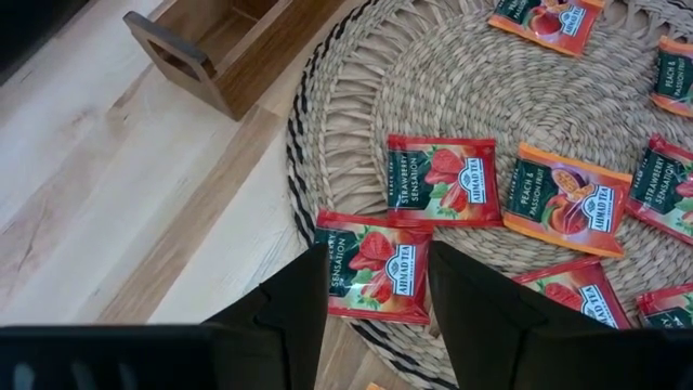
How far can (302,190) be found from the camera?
0.806ft

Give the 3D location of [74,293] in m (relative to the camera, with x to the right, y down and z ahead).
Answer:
(-0.180, 0.061, 0.229)

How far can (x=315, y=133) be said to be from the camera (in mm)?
259

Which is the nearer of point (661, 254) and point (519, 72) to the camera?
point (661, 254)

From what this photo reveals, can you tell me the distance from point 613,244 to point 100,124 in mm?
375

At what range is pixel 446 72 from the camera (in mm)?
276

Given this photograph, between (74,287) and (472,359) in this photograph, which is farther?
(74,287)

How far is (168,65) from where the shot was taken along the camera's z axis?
0.811ft

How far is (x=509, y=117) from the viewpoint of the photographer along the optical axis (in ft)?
0.852

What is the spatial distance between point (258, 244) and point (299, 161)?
0.064 metres

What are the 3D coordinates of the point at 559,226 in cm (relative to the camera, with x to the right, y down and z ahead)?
(13.7, 1.8, 22.7)

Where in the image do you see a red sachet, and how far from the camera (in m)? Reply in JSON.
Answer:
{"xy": [374, 284], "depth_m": 0.213}

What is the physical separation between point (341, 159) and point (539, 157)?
0.139 meters

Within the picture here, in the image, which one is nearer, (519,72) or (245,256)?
(245,256)

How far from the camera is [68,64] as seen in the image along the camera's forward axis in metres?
0.290

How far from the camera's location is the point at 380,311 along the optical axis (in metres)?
0.207

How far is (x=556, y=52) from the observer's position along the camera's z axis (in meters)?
0.277

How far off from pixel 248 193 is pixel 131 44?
17.6cm
